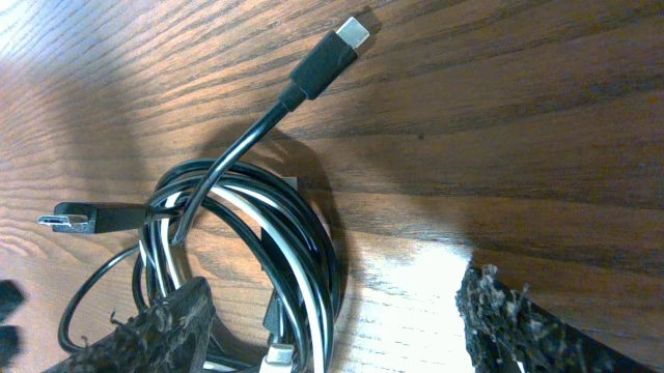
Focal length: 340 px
Input: State the lateral offset of the black USB plug at 77,218 with respect to the gripper tips. (in inches)
Output: 3.6 in to the left to line up with the black USB plug at 77,218.
Input: The black USB plug at 77,218: still ahead of the fingertips after they advance 0.8 in in the direction they face?
Output: Yes.
Input: In the gripper's own frame, where vertically is the black USB plug at 77,218 compared with the gripper's line of pointing? (in inches)
Output: About 0.4 in up.
